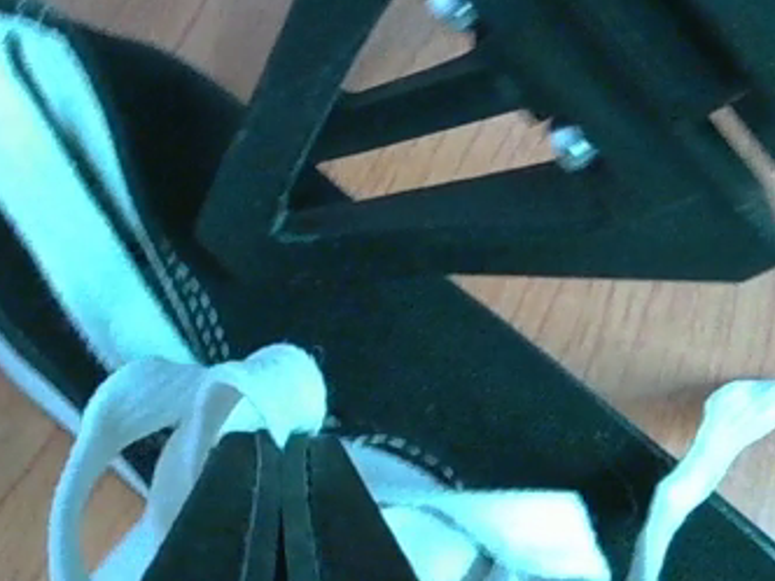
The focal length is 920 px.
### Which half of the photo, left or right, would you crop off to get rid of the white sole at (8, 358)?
left

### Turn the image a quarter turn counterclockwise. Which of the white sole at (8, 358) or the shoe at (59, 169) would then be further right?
the white sole

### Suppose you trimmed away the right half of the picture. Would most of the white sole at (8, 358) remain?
yes

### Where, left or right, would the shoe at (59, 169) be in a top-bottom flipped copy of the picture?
left

